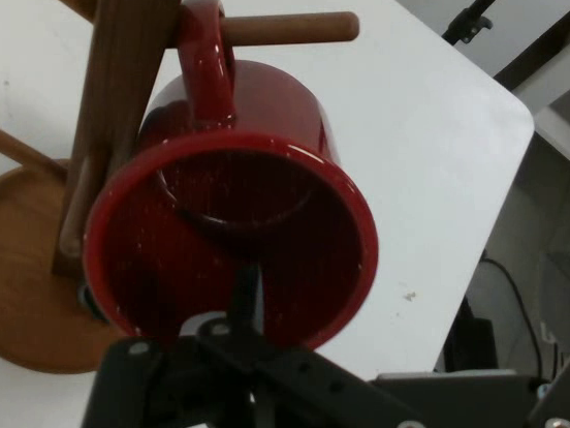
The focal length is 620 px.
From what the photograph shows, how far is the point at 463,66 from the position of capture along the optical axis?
66.6cm

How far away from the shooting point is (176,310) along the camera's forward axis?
24.9cm

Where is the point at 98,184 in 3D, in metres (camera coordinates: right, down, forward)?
(-0.072, -0.011, 0.241)

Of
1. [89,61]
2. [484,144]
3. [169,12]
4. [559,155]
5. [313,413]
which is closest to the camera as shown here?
[313,413]

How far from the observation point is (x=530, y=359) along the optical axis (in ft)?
4.145

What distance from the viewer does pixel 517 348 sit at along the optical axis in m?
1.260

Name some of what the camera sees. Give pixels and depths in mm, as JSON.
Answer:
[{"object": "peg", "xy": [297, 27], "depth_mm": 195}, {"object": "wooden mug tree", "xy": [131, 80], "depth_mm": 216}, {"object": "red mug", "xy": [272, 120], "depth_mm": 205}]

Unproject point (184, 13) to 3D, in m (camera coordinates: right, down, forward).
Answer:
(-0.032, -0.064, 0.201)

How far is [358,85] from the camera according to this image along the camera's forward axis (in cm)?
60.1

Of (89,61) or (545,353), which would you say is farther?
(545,353)

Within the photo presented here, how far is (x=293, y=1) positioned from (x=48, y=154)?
0.287 m

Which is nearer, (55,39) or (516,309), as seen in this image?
(55,39)

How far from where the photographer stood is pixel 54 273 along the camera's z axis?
0.413m

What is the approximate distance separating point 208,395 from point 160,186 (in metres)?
0.173

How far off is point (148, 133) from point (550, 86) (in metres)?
1.076

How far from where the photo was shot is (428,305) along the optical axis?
1.749 feet

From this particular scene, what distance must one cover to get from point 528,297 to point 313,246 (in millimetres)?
1172

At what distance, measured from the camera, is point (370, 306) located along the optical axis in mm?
511
